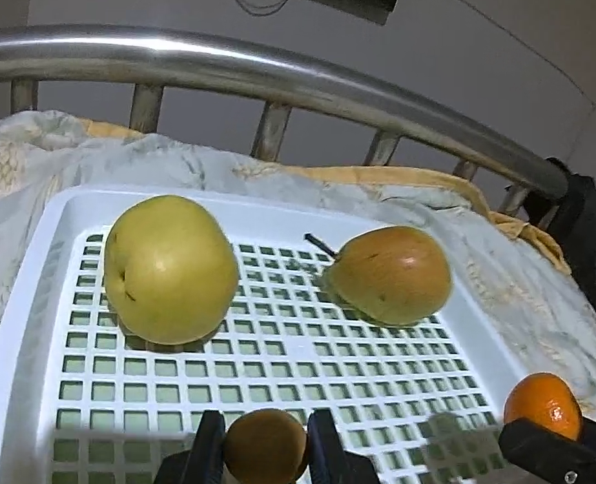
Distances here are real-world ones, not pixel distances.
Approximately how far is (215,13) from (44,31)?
1.082 m

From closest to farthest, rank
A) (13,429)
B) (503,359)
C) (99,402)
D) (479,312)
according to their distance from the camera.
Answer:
(13,429), (99,402), (503,359), (479,312)

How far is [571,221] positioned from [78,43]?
0.771 m

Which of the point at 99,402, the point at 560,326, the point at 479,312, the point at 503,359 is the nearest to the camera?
the point at 99,402

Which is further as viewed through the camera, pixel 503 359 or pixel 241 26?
pixel 241 26

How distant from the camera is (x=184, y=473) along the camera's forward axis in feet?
0.259

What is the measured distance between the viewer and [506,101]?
163.4cm

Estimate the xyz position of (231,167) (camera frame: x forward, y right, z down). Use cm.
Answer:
(37.1, -6.2, -7.2)

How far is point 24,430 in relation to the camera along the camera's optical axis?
11.9 cm

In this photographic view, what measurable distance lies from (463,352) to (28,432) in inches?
11.30

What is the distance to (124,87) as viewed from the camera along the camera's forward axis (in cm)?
121.4

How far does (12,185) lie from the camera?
25.9 cm

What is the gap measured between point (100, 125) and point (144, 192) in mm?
170

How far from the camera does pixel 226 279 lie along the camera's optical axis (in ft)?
0.595

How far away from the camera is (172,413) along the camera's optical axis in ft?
0.529

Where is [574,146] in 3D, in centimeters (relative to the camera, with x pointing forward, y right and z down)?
(187.2, 160.2, -64.3)

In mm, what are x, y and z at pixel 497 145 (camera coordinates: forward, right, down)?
(511, 284, -149)

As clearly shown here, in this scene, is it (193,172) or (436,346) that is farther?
(193,172)

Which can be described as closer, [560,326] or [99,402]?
[99,402]

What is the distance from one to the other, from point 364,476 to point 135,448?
0.109 meters

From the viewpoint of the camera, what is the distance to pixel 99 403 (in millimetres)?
151

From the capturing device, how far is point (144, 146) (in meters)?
0.336

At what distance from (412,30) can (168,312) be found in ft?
5.208
